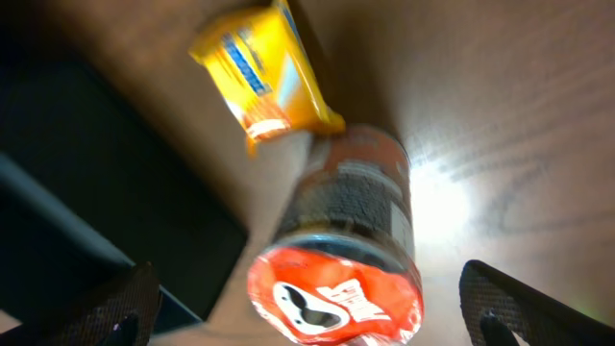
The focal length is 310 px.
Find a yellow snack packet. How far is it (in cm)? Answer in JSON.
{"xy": [248, 48], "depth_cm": 15.4}
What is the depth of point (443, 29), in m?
0.150
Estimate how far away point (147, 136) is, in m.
0.220
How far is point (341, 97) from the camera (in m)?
0.180
